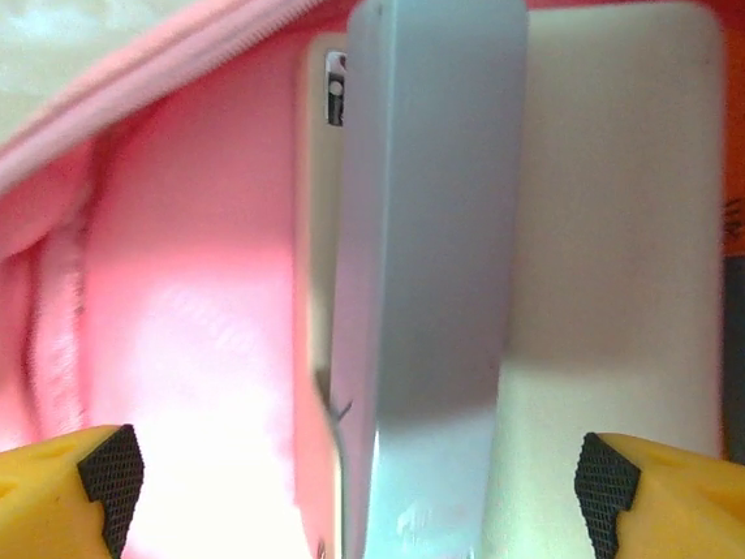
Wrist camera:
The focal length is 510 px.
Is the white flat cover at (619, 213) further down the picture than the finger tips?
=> no
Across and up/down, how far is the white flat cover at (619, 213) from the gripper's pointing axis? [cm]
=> right 7 centimetres / up 3 centimetres
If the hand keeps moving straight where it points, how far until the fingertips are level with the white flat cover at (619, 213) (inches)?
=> 2 inches
